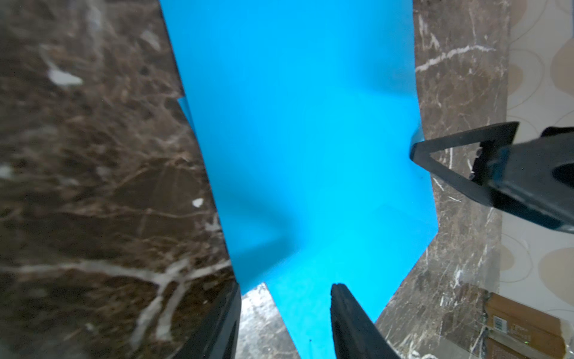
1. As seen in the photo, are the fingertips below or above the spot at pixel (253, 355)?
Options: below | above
above
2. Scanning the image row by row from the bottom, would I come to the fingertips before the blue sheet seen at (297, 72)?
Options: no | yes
yes
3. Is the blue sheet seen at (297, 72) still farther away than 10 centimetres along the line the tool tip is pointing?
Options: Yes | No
No
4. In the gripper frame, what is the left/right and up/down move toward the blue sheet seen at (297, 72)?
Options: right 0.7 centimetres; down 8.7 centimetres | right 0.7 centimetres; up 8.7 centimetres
right 0.7 centimetres; up 8.7 centimetres
